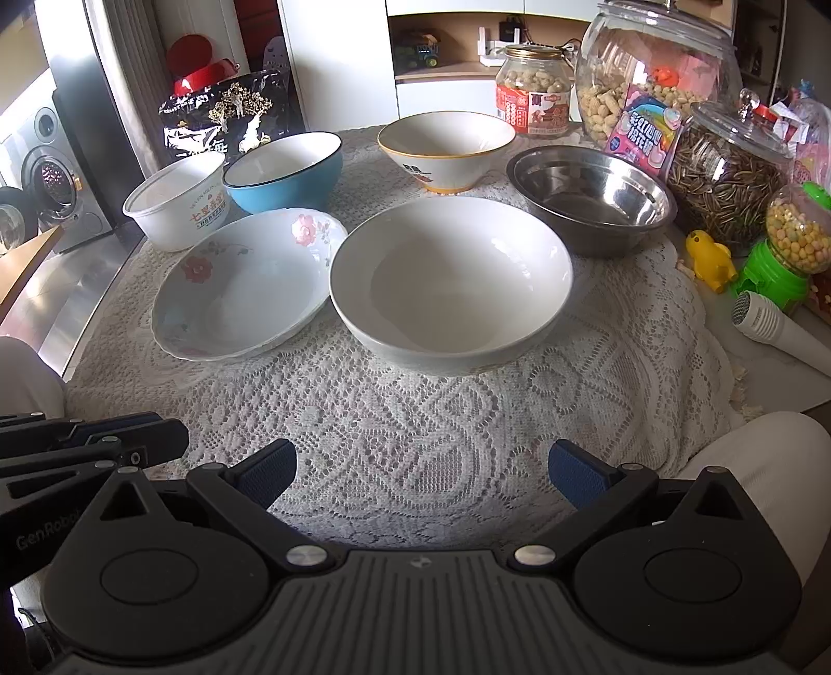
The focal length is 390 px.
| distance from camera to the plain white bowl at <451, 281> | 12.3 in |
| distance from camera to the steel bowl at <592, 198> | 14.9 in |
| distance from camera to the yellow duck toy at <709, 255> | 11.5 in |
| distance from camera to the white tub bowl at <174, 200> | 13.4 in |
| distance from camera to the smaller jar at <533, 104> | 18.6 in |
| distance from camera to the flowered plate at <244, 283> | 13.5 in |
